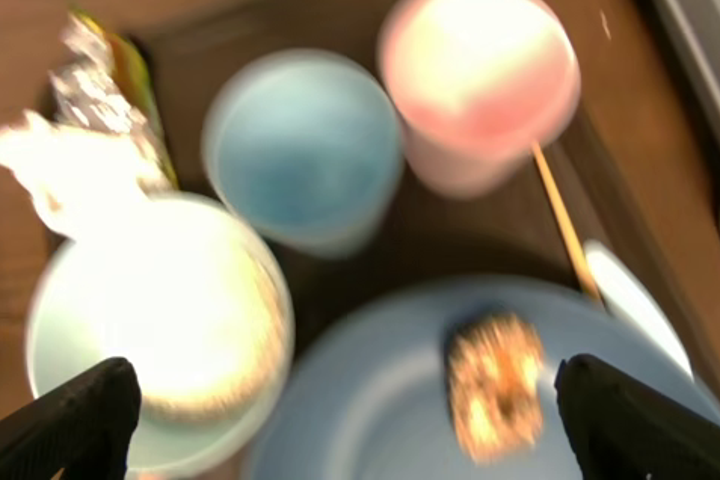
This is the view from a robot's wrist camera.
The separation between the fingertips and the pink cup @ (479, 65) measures 18.0 centimetres.
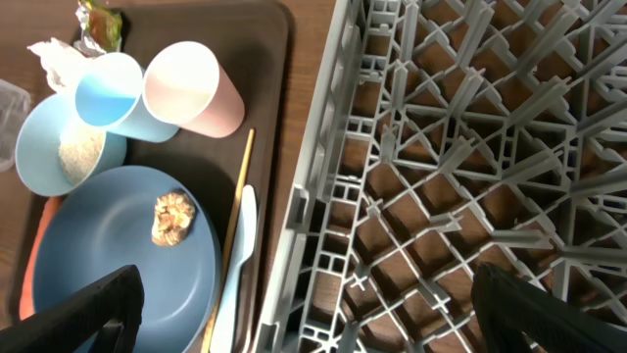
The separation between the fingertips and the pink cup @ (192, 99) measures 29.1 centimetres.
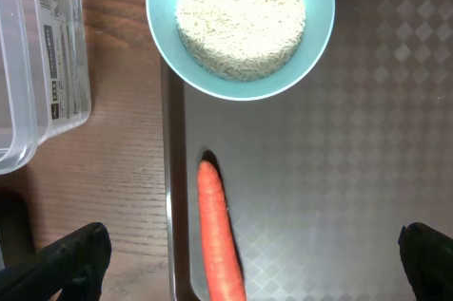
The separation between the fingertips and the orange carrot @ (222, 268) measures 17.6 centimetres.
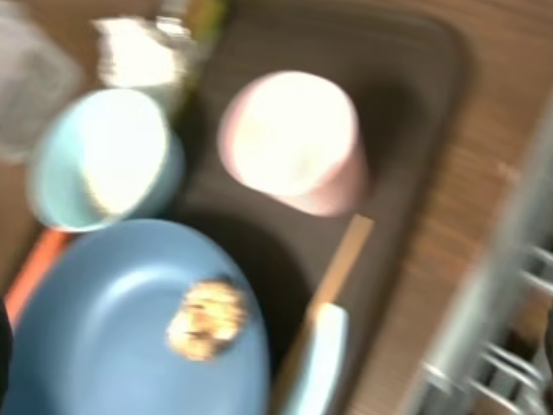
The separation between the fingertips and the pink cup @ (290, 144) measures 24.9 centimetres.
